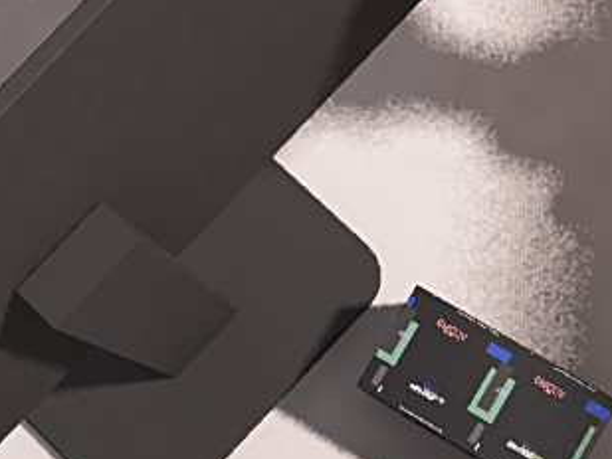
Where along the depth axis is the point at (28, 398), counting from the camera? Report lengths in centimeters.
Somewhere near 87.4 centimetres.
From the camera's point of view, is the point at (341, 105) or the point at (276, 28) farther away?
The point at (341, 105) is more distant.
I'm checking: the monitor at (50, 236) further than 32 centimetres from the camera? Answer yes or no.
yes
